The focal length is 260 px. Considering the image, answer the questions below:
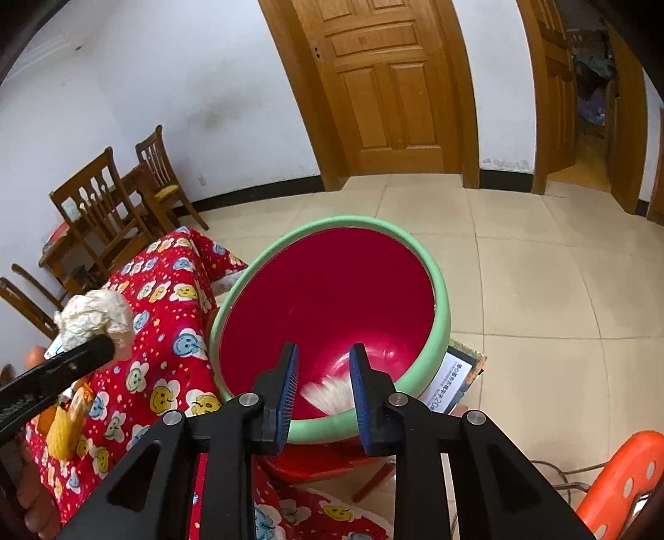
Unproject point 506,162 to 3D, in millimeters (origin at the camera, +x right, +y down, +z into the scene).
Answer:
(988, -670, 1038)

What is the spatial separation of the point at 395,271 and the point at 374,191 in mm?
1319

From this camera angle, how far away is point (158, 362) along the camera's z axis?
0.190 m

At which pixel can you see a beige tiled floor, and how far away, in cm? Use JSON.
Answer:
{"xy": [540, 270], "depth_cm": 74.7}

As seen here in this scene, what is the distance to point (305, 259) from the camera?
0.331 metres

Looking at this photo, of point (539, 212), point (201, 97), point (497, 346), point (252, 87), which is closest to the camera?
point (497, 346)

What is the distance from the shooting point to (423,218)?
3.829ft

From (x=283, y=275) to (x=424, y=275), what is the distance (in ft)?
0.593

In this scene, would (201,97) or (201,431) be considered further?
(201,97)

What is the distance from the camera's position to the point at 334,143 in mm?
1486

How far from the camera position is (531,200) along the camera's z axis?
1.024m

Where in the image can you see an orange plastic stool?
[623, 478]

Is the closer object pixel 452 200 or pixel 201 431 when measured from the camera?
pixel 201 431

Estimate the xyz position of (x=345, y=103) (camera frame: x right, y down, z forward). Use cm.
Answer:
(11.6, -113.0, 131.2)

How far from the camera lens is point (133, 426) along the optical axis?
145mm

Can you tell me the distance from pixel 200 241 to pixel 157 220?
1167mm

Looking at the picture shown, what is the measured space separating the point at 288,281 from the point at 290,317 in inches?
2.28

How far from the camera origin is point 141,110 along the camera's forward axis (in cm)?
143.0

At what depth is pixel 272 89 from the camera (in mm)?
1180
